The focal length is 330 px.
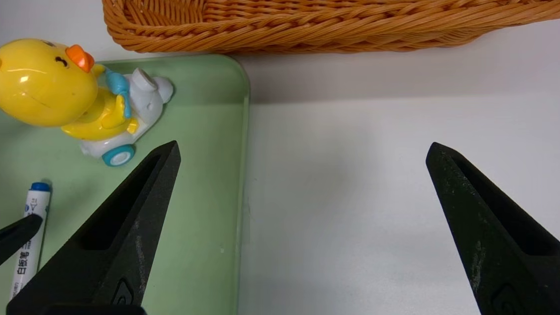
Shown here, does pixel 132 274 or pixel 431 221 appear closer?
pixel 132 274

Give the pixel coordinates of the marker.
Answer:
(27,249)

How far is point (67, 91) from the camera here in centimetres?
19.0

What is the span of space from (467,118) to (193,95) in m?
0.221

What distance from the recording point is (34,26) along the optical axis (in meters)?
0.344

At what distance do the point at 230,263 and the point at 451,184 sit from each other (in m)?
0.183

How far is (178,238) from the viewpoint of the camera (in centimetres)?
25.9

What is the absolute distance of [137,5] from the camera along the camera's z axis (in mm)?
221

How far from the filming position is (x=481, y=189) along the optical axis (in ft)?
0.327

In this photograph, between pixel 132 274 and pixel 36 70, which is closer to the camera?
pixel 132 274

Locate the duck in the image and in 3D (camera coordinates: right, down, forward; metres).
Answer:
(52, 91), at (-0.131, -0.038, 0.184)

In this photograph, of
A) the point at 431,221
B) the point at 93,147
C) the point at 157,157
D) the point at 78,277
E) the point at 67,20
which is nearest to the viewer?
the point at 78,277

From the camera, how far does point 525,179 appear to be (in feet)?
0.752

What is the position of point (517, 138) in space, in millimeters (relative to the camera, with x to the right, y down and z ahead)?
(173, -13, 237)

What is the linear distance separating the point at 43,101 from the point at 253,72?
0.517ft

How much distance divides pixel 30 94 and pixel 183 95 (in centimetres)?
12.1

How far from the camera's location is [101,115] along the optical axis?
23.6 centimetres

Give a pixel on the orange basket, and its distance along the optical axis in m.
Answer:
(301, 21), 0.184 m

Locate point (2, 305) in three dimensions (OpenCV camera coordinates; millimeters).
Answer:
(-242, 129, 271)

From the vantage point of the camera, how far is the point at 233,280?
243 millimetres
